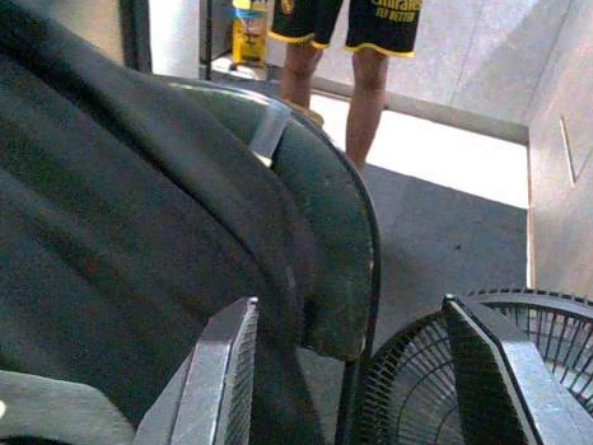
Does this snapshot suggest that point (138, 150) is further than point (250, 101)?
No

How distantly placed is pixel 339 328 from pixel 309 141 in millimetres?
144

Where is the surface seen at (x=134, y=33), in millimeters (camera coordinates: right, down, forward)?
(-317, -368, 1027)

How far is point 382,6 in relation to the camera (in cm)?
115.4

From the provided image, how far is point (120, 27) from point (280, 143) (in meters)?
0.777

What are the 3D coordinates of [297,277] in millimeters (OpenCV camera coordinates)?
(0, 36, 331)

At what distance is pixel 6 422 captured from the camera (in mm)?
116

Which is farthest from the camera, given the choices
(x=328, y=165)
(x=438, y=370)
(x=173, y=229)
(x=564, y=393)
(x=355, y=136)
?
(x=355, y=136)

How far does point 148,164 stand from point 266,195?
9.1cm

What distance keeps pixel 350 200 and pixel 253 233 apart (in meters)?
0.130

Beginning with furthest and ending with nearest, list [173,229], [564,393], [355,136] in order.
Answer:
[355,136] > [173,229] > [564,393]

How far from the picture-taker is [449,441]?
501 millimetres

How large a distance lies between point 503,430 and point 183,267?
153mm

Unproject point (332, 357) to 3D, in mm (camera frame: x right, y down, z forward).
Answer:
(29, 109, 409)

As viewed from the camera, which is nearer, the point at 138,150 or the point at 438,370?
the point at 138,150

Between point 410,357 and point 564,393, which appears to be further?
point 410,357

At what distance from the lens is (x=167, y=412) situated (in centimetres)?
7.5

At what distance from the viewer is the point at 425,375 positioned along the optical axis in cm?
49.6

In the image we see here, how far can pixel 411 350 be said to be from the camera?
496 mm

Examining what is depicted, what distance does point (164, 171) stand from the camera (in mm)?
235

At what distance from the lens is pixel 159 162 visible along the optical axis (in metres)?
0.233

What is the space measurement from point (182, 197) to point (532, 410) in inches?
7.22

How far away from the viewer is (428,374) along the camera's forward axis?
49.5 cm
